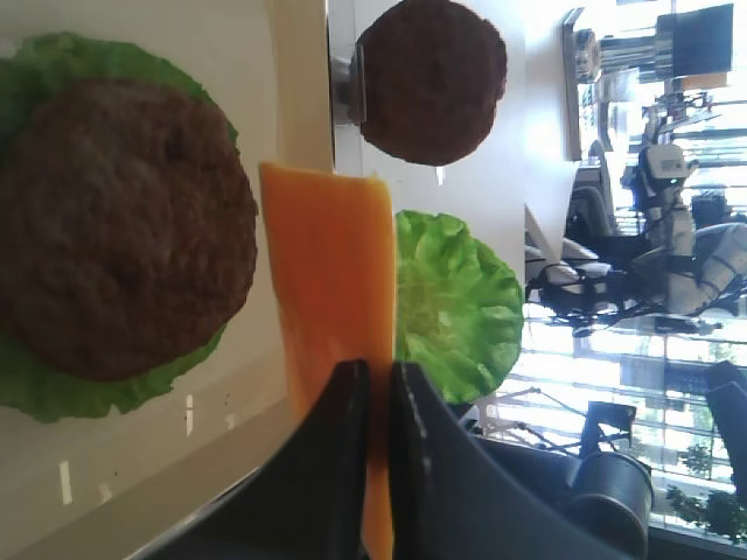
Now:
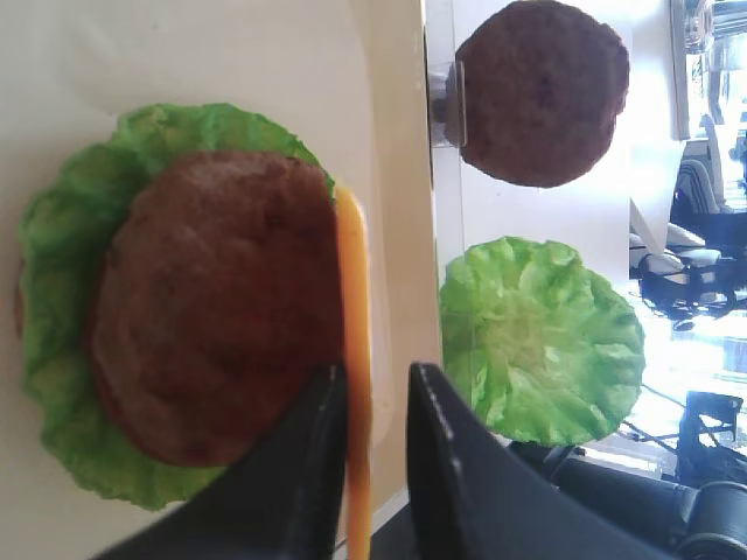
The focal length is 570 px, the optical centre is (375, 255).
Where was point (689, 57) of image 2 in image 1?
[580, 86]
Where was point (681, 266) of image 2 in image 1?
[576, 277]
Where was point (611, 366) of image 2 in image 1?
[494, 327]
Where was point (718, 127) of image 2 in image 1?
[608, 154]
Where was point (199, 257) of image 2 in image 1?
[97, 168]
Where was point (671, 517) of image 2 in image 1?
[558, 483]
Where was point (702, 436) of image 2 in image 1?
[601, 444]
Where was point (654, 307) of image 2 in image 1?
[553, 316]
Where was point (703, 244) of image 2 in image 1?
[596, 258]
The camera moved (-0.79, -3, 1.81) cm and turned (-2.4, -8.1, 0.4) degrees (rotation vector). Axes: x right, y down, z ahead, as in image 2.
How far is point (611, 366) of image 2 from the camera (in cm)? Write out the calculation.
Same point in image 1: (494, 327)
Lens distortion: small
With the camera's turn undone = (494, 327) rotated by (2.4, 8.1, -0.4) degrees = (581, 304)
Disparity in y = 304 - 366 = -62 px
Pixels from centre = 304 - 255 = 49 px
Depth = (focal length * move down - pixels from centre * move ahead) / disparity = (570 * (-3) - 49 * 1.81) / (-62) = (-1710 - 88.69) / (-62) = -1798.69 / (-62) = 29.0 cm
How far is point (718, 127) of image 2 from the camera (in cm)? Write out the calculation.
Same point in image 1: (608, 154)
Lens distortion: small
With the camera's turn undone = (608, 154) rotated by (2.4, 8.1, -0.4) degrees = (710, 119)
Disparity in x = 710 - 718 = -8 px, too small to triangulate
Estimated depth: about 163.5 cm
